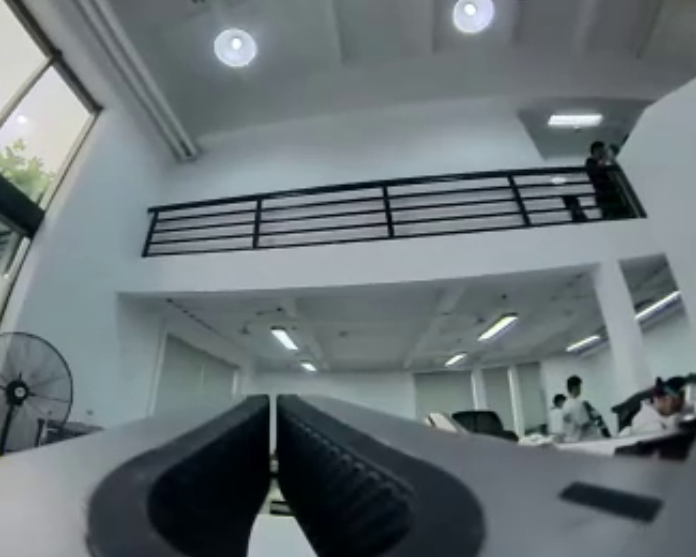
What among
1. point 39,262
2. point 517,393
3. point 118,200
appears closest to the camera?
point 39,262

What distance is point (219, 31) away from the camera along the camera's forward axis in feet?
11.49

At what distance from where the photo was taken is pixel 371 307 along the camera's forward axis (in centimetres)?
424.5

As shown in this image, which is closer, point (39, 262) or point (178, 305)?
point (39, 262)

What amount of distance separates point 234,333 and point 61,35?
5.24 meters

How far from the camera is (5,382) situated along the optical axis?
128.5cm

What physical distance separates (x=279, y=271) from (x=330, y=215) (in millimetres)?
922

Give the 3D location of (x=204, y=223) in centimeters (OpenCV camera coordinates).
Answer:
(-177.2, -66.4, 367.6)

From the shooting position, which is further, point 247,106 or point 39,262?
point 247,106

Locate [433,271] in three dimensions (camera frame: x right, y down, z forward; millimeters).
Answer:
(808, -62, 3097)

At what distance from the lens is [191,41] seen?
352.8 centimetres

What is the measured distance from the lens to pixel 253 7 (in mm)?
3336

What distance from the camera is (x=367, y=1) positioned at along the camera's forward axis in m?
3.63

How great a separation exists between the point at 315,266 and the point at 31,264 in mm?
2761

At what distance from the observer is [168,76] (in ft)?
12.84

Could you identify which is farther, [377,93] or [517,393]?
[517,393]

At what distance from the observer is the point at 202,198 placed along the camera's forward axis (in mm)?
3851

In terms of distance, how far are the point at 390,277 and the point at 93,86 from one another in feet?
13.42

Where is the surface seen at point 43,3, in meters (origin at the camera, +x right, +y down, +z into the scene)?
(-2.911, -2.756, 1.551)

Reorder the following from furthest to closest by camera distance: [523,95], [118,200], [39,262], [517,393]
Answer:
1. [517,393]
2. [523,95]
3. [118,200]
4. [39,262]

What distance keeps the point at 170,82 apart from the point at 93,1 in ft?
7.03

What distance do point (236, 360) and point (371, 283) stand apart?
5.00 meters

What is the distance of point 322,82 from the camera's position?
447.2 centimetres
